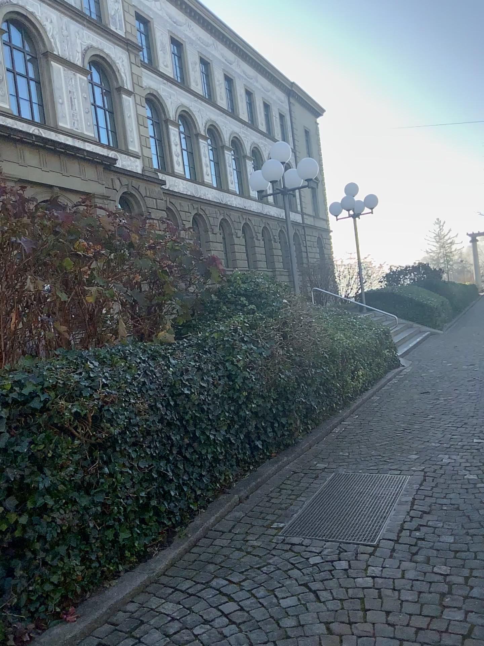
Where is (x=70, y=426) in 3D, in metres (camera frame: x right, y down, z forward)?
(-0.99, 0.64, 3.11)

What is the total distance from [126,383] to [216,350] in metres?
1.40

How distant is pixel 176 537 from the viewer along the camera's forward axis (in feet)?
12.0

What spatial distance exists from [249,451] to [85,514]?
2234 millimetres

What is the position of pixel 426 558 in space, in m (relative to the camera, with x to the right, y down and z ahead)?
(1.06, 1.39, 3.07)

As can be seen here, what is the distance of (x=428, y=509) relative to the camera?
3.73 meters

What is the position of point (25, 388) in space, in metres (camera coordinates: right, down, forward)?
(-1.22, 0.41, 3.02)

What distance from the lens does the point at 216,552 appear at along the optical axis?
11.1 feet

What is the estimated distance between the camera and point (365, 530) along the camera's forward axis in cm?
351

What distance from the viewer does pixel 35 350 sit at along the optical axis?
4.18 metres

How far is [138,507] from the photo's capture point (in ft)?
11.3

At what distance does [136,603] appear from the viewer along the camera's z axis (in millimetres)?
2873

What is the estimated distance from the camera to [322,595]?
9.16 ft

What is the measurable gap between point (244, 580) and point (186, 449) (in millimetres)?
1257

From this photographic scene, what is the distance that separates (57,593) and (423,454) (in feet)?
11.1

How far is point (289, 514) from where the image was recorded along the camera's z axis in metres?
3.88
